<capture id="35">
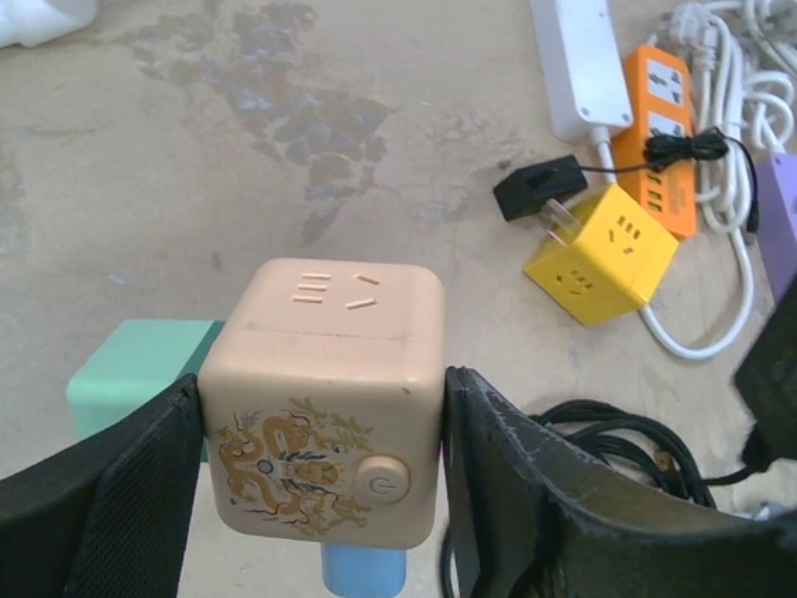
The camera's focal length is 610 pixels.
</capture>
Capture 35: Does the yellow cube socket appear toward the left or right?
Right
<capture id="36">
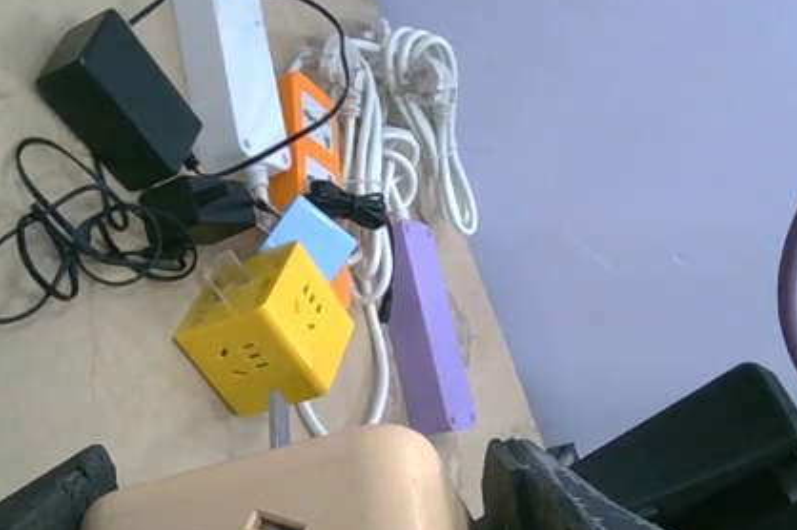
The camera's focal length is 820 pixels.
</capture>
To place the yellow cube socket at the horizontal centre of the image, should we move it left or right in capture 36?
Right
